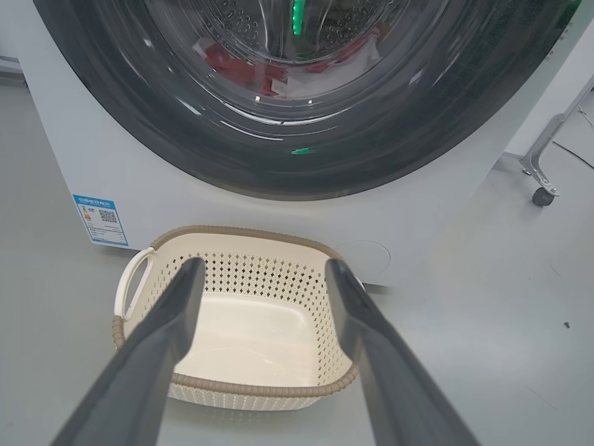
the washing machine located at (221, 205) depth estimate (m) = 0.442
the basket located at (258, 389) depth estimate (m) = 0.289
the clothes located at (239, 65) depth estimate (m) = 0.358
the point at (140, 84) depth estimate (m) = 0.303
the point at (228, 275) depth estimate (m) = 0.489
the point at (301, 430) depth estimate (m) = 0.391
